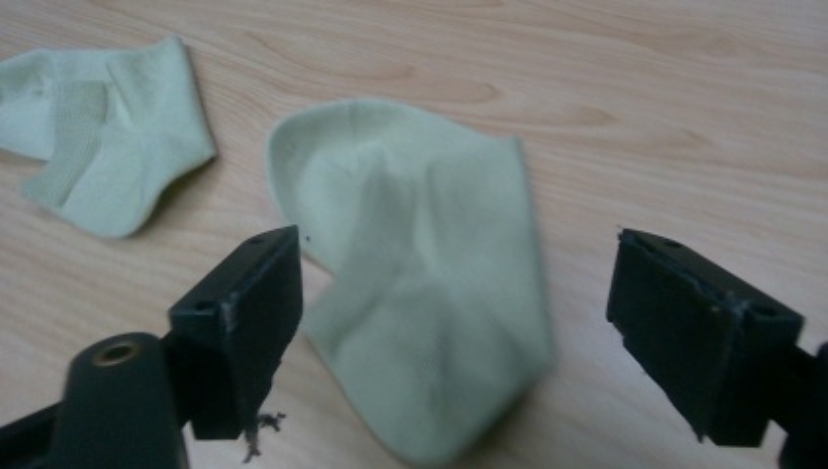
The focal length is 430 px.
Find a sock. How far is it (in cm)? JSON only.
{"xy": [401, 190], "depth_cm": 17.2}
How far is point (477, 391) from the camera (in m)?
0.133
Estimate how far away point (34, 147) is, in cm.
19.6
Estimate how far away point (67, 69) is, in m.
0.205
